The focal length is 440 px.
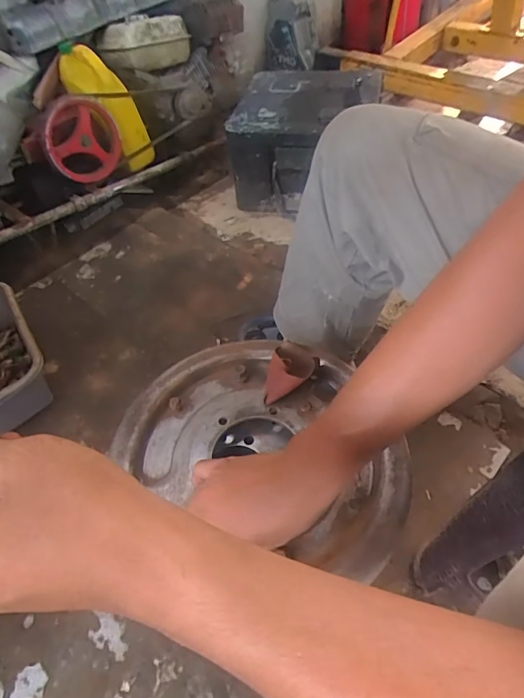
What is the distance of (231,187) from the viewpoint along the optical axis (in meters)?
1.288

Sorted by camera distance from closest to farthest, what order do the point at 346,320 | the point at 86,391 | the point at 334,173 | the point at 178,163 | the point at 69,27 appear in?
the point at 334,173 < the point at 346,320 < the point at 86,391 < the point at 69,27 < the point at 178,163

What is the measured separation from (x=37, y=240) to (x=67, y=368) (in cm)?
37.6

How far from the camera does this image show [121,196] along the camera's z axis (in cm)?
118.5

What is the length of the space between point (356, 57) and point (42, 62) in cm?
94.5

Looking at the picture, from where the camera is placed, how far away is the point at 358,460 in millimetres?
310

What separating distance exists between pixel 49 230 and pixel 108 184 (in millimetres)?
185

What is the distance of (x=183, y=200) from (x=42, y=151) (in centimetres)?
39.7

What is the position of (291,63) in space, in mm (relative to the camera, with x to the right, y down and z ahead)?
(105, -1012, 1570)

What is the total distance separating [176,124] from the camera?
1179 mm

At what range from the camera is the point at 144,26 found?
39.74 inches

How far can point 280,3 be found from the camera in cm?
129.1

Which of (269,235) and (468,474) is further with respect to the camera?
(269,235)

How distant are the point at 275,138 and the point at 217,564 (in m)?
1.067

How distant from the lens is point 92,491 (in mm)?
164

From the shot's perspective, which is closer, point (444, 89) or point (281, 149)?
point (281, 149)

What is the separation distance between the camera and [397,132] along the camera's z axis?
0.404 metres

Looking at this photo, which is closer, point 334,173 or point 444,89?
point 334,173

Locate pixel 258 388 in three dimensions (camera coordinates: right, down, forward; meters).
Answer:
(-0.004, 0.046, 0.515)

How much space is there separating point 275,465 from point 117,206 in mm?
1068

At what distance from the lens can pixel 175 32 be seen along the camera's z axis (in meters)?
1.036

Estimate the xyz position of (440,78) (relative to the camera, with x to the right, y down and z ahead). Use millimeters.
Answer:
(536, -813, 1329)

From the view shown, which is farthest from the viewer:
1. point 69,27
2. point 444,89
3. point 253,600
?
point 444,89
